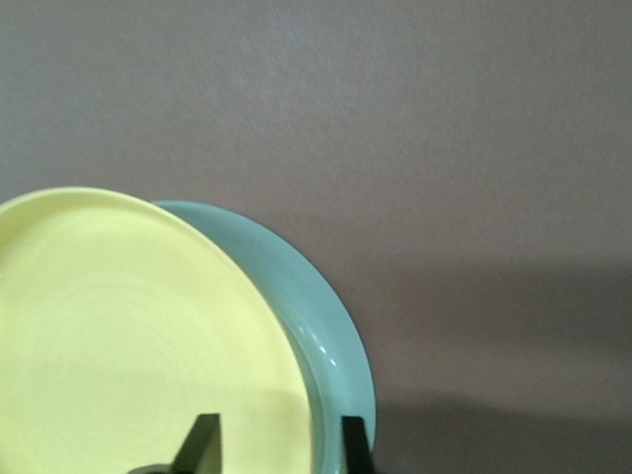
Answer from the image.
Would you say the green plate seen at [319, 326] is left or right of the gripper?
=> Right, judging by the image.
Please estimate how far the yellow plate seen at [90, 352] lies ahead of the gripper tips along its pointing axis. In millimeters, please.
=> The yellow plate seen at [90, 352]: 33 millimeters.
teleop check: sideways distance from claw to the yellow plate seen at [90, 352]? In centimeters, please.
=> It's 7.5 centimeters to the left.
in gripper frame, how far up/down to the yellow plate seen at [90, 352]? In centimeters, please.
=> Go 2.2 centimeters up.
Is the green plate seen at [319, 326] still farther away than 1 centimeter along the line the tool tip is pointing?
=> yes
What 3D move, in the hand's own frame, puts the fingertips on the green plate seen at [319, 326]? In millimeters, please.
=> Go 12 millimeters to the right, 33 millimeters up and 26 millimeters forward.
